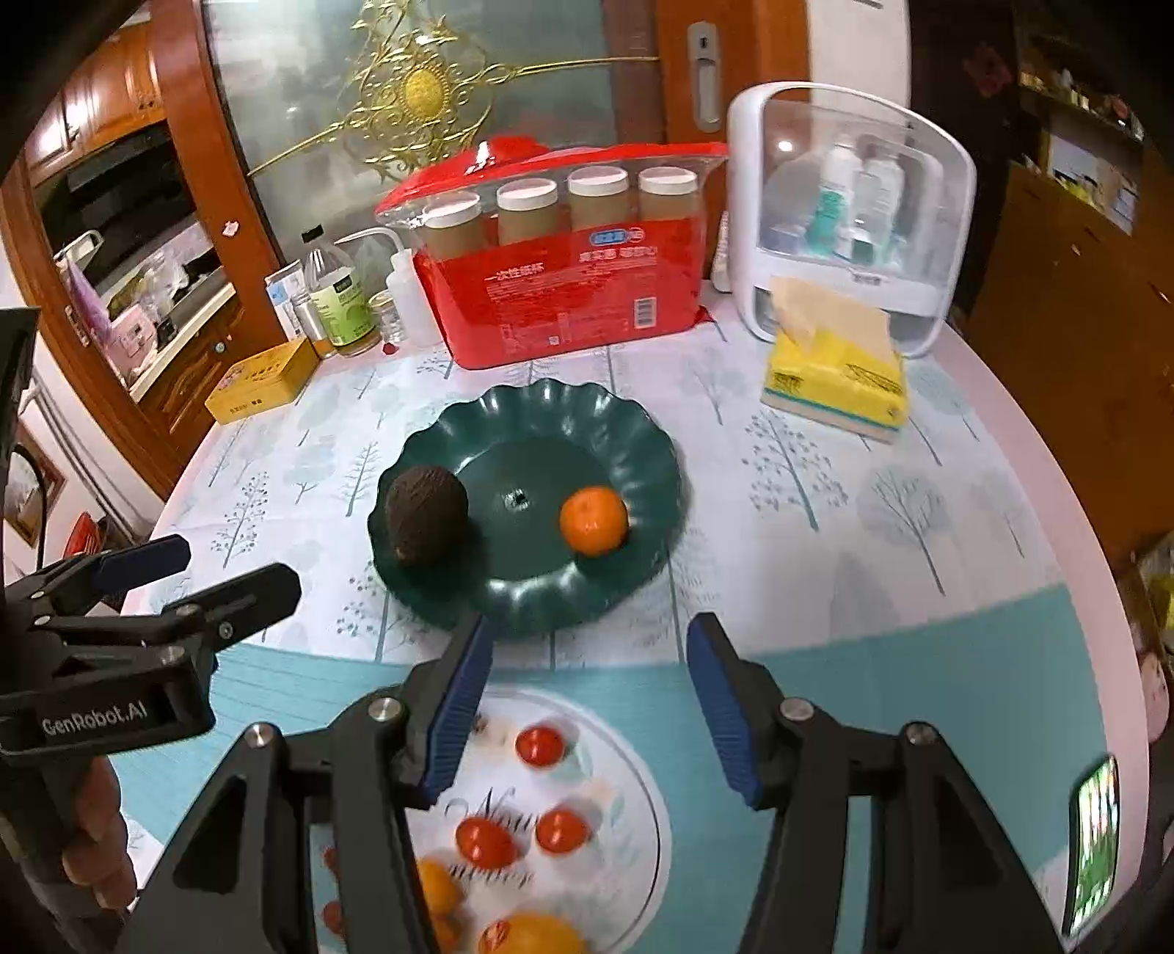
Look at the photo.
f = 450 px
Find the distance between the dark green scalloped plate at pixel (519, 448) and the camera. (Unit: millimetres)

The dark green scalloped plate at pixel (519, 448) is at a depth of 376 millimetres.

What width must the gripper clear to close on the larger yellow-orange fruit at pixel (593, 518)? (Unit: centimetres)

From the image, the width of the larger yellow-orange fruit at pixel (593, 518) is estimated at 4.5 centimetres.

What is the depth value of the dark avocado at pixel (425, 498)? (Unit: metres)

The dark avocado at pixel (425, 498) sits 0.290 metres from the camera.

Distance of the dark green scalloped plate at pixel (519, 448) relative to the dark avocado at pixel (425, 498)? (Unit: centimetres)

The distance of the dark avocado at pixel (425, 498) from the dark green scalloped plate at pixel (519, 448) is about 10.9 centimetres.

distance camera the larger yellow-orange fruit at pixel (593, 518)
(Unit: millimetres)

The larger yellow-orange fruit at pixel (593, 518) sits 288 millimetres from the camera.

